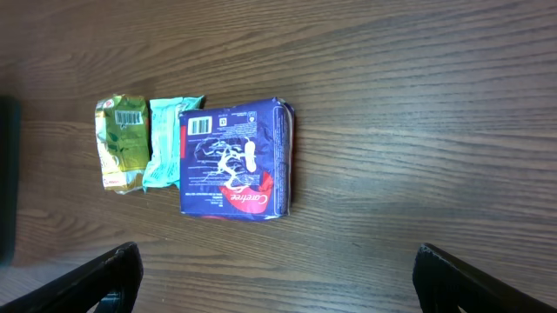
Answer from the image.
- sideways alignment to the barcode near (128, 117): 18.5 centimeters left
- the teal packet near (161, 176) distance from fingertips: 30.4 centimeters
- end effector approach distance the barcode near (128, 117): 26.3 centimeters
